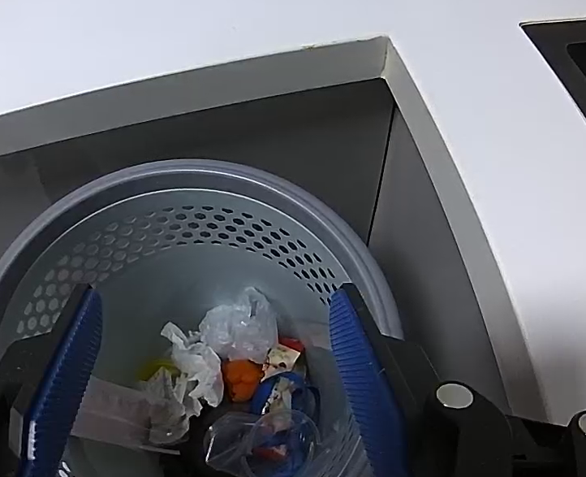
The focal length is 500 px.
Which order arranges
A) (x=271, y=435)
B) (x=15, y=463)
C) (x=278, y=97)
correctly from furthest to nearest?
(x=271, y=435), (x=278, y=97), (x=15, y=463)

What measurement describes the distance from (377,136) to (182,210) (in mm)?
164

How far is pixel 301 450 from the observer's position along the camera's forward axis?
45.3 cm

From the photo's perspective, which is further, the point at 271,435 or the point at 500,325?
the point at 271,435

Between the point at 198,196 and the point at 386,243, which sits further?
the point at 386,243

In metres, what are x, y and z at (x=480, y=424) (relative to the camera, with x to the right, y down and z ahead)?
(0.033, 0.032, 0.077)

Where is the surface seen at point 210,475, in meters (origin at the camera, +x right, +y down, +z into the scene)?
(-0.072, 0.233, 0.446)

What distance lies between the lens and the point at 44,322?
333mm

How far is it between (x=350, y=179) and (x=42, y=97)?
0.267 metres

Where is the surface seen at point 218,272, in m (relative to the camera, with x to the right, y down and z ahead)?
(-0.064, 0.030, 0.432)

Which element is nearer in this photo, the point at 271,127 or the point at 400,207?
the point at 271,127

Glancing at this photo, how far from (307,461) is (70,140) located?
355 millimetres

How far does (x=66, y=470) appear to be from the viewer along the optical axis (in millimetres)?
304

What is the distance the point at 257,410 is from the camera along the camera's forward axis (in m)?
0.464

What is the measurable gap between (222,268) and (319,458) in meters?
0.197

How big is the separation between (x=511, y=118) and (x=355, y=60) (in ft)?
0.341

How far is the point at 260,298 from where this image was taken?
440 millimetres

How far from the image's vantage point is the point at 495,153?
0.787 feet

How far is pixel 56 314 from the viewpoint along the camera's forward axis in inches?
13.59

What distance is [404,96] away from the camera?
0.285 meters

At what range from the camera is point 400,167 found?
0.384 meters

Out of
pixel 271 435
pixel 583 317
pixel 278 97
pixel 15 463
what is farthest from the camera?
pixel 271 435

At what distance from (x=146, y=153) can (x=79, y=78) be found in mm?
87
